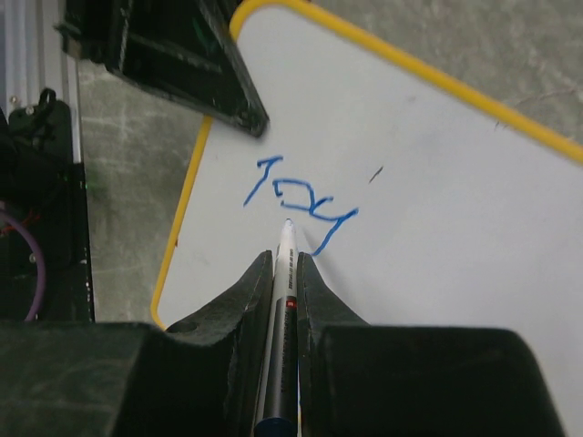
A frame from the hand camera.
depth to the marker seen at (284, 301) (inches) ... 4.9
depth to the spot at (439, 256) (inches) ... 7.7
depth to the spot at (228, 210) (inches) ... 9.4
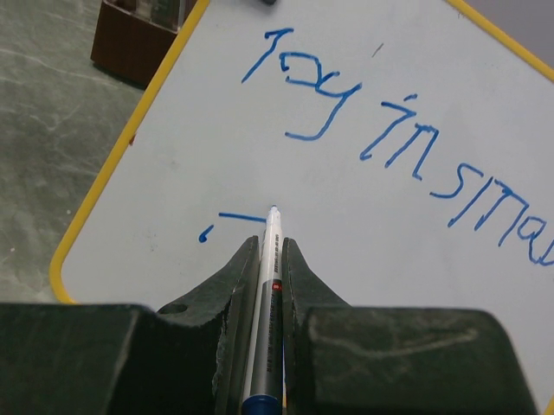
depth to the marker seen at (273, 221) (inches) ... 6.7
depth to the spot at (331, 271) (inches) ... 8.4
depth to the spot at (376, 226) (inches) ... 8.5
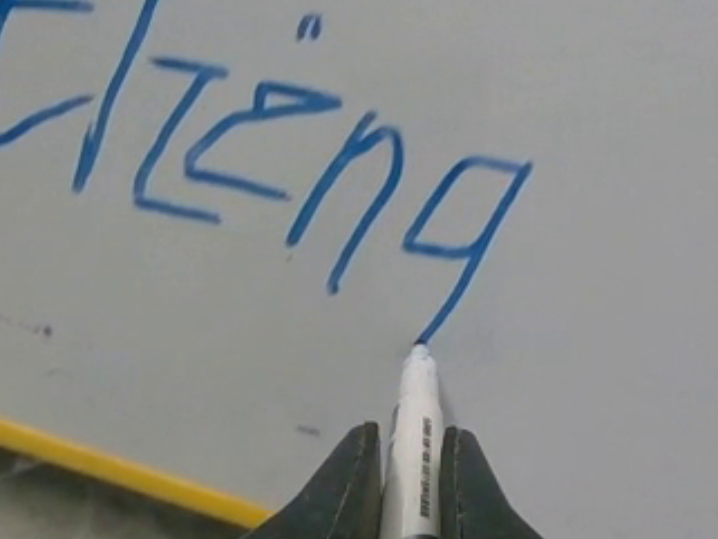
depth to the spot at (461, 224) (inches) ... 7.7
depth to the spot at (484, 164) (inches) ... 7.6
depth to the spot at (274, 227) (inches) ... 7.8
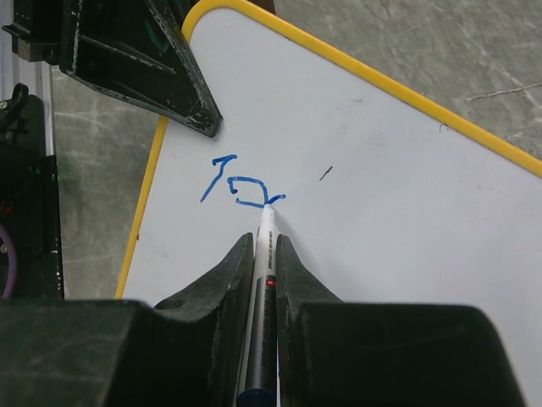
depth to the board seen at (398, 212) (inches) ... 7.0
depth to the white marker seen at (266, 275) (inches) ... 5.0
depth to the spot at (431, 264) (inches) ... 7.2
